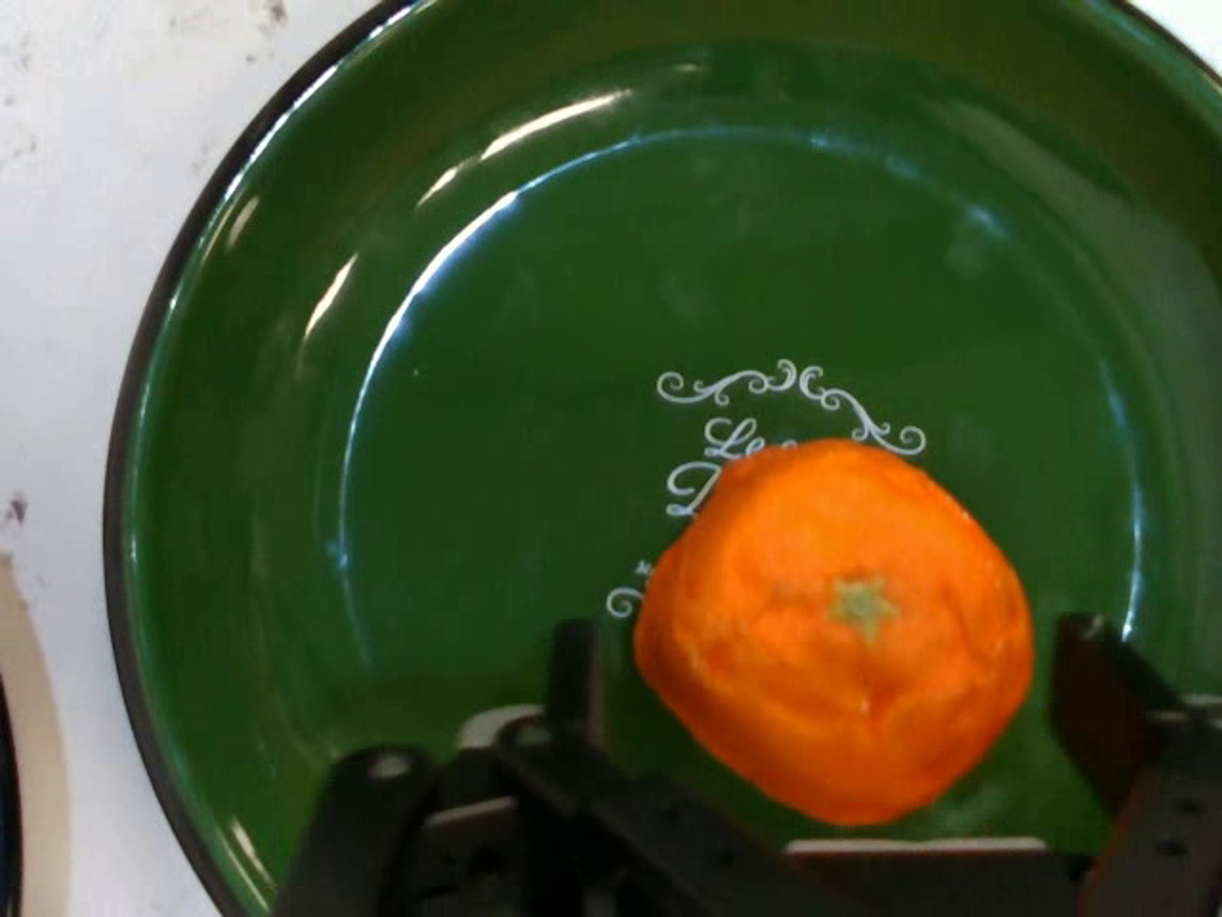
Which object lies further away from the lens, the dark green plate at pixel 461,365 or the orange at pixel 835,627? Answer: That would be the dark green plate.
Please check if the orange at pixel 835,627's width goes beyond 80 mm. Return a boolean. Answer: false
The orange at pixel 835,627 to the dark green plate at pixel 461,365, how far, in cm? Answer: ~9.5 cm
